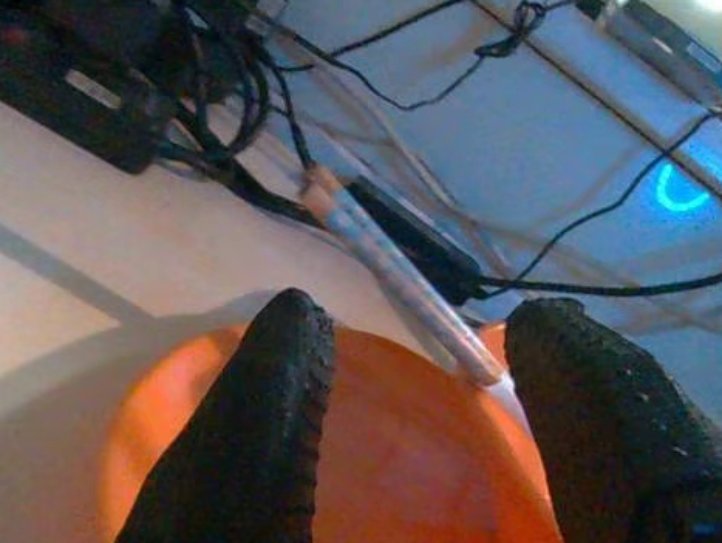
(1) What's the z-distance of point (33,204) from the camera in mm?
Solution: About 226 millimeters
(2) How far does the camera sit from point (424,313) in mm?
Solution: About 190 millimeters
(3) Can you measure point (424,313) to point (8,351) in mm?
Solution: About 115 millimeters
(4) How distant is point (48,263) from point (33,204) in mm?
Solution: About 34 millimeters
